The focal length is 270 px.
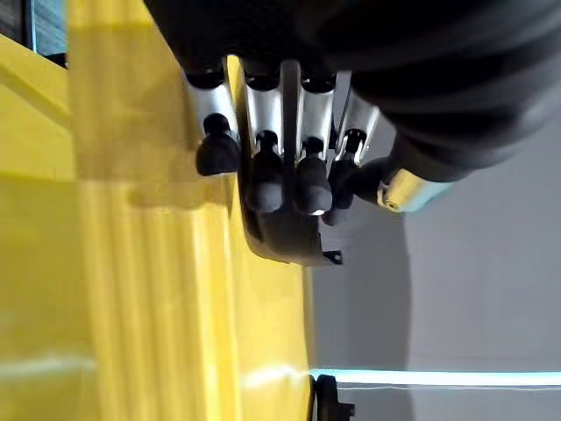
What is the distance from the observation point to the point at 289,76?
0.091 meters

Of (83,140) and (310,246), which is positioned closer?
(83,140)

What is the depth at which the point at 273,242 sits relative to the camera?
0.156 m

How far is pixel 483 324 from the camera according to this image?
67.8cm

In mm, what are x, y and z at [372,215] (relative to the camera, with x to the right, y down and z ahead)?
(223, -29, 717)

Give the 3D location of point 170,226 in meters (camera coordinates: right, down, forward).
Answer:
(-0.044, 0.000, 0.104)

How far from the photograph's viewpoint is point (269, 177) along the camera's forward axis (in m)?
0.092

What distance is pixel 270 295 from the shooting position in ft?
0.693

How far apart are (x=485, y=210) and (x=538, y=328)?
0.315 meters

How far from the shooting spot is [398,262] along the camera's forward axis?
2.322 feet

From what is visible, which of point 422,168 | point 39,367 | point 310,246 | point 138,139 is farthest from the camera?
point 39,367

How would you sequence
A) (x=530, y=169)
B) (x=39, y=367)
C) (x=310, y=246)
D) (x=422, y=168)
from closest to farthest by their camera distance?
(x=422, y=168), (x=310, y=246), (x=39, y=367), (x=530, y=169)

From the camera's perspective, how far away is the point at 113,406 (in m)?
0.107

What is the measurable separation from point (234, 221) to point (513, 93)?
104mm

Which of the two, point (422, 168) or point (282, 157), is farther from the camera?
point (282, 157)

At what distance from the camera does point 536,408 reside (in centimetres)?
66.4

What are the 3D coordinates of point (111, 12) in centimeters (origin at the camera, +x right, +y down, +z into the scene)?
(-6.6, -8.1, 10.3)

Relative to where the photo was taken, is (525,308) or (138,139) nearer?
(138,139)

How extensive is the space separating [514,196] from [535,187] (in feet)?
0.157

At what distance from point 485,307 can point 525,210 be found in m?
0.249

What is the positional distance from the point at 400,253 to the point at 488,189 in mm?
251

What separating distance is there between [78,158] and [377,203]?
11.5 cm

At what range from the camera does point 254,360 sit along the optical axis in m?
0.166
